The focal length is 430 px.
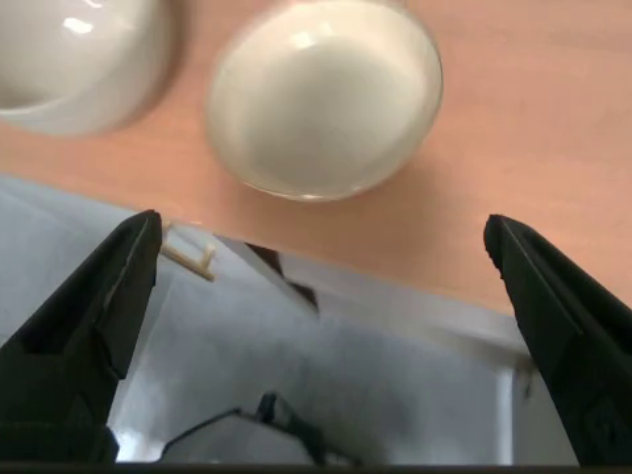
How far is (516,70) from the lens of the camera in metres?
0.305

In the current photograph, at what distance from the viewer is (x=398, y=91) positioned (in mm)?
294

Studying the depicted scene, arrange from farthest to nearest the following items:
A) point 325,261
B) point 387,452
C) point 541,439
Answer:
point 387,452
point 541,439
point 325,261

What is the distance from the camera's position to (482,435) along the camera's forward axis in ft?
2.801

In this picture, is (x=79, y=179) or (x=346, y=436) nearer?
(x=79, y=179)

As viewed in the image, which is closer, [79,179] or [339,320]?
[79,179]

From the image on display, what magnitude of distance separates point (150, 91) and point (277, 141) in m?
0.095

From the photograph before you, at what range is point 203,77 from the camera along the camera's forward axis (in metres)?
0.339

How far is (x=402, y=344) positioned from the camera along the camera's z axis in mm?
927

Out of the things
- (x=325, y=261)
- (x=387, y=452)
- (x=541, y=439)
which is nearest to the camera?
(x=325, y=261)

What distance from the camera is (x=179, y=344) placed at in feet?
3.353

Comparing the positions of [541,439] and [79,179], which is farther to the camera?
[541,439]

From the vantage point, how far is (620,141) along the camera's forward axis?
10.80 inches

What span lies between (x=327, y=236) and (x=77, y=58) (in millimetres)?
232

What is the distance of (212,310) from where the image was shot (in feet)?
3.370

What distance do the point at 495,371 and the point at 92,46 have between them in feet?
2.872

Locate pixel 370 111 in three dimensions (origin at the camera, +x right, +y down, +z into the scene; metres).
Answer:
(0.038, -0.087, 0.300)

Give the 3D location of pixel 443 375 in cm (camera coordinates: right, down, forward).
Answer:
(26.0, 28.6, 89.4)

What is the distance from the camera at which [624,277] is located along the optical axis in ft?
0.793

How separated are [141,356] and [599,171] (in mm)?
1034

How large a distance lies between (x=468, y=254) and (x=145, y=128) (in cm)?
25.0

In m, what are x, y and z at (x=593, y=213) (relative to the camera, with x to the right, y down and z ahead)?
(0.162, -0.013, 0.258)
